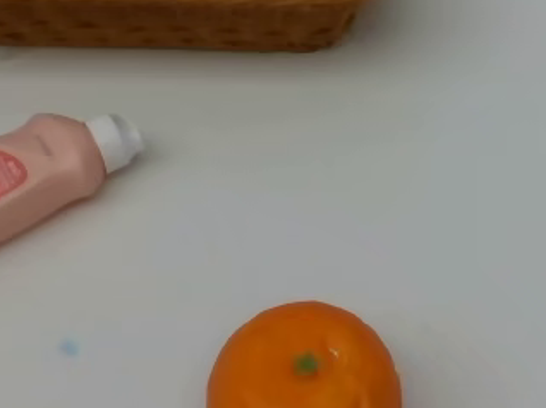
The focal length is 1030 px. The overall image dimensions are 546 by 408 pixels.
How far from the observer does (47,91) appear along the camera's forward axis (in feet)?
1.79

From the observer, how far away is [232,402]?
365 millimetres

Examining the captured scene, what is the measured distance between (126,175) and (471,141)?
17.0 centimetres

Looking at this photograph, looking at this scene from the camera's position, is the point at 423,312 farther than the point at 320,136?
No

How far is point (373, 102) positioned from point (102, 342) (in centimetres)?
18.6

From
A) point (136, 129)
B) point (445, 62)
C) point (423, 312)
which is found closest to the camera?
point (423, 312)

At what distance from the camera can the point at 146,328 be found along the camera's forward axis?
1.470ft

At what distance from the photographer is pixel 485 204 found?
48.2 cm

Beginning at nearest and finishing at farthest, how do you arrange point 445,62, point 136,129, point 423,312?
point 423,312 → point 136,129 → point 445,62

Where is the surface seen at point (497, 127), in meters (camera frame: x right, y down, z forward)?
(0.112, -0.038, 0.513)

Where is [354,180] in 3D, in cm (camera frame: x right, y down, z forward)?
(3.9, -1.1, 49.5)

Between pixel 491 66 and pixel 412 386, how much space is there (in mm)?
196

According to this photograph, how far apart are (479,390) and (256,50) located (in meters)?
0.23

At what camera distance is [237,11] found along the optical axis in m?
0.51

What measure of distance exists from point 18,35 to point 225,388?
0.26 meters

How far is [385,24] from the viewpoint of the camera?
56.6cm

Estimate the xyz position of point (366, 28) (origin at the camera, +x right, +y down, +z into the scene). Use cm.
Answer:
(5.2, -9.7, 56.5)

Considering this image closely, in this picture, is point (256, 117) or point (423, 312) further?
point (256, 117)

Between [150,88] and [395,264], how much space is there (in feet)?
0.55

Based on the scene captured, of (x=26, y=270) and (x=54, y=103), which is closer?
(x=26, y=270)

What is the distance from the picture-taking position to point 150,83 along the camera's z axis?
0.55 meters

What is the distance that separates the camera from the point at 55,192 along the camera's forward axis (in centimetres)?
47.2

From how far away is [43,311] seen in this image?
45.6 centimetres
